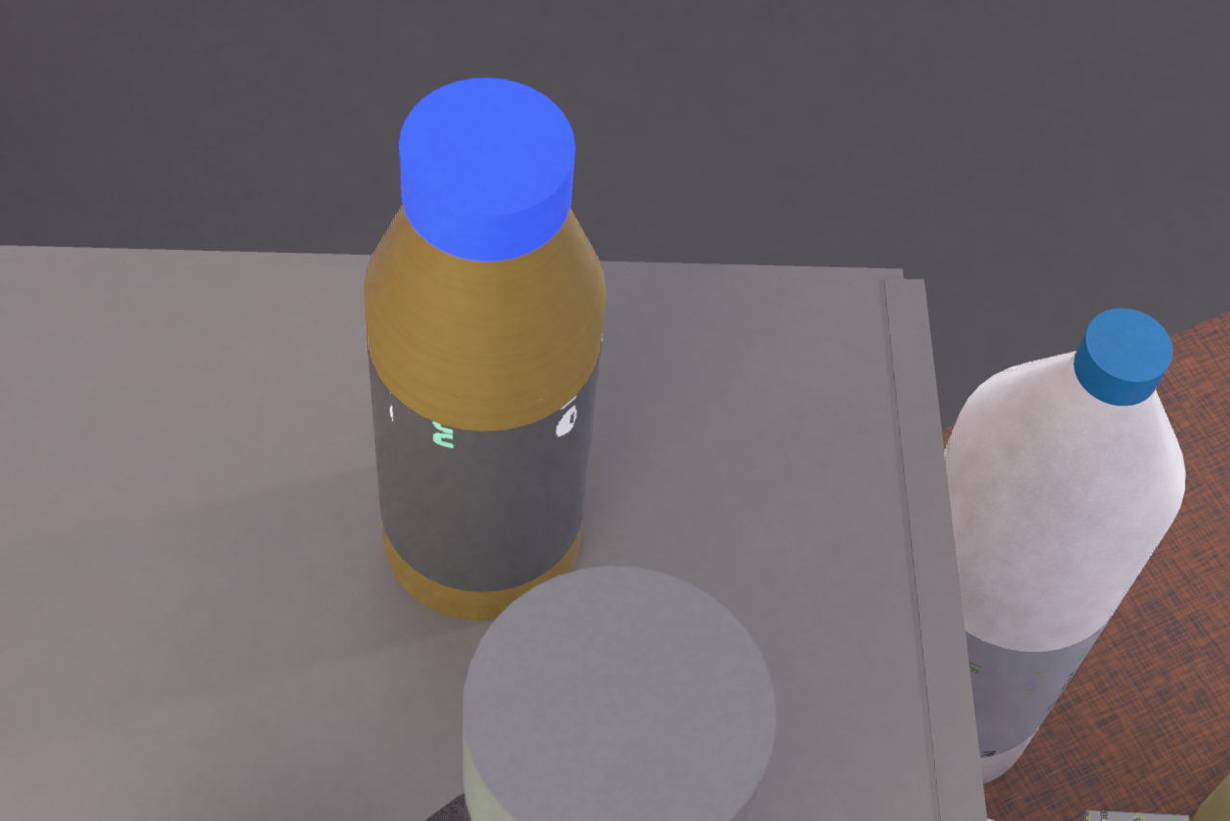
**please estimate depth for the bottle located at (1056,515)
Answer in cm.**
70.7 centimetres

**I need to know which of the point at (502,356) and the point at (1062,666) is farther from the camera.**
the point at (1062,666)

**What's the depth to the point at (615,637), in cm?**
19.1 centimetres

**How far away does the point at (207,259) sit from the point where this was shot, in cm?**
49.1 centimetres

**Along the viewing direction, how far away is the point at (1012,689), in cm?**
81.4 centimetres

